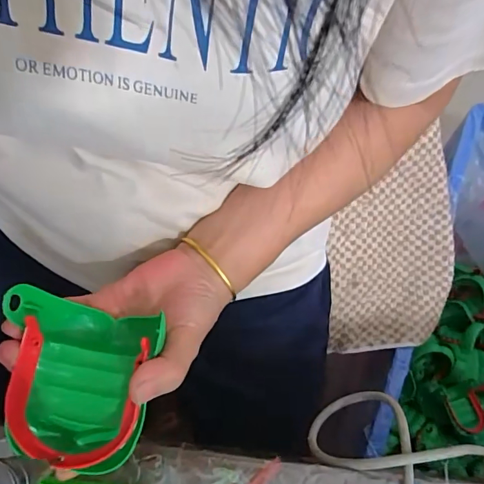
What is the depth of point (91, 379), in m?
0.231
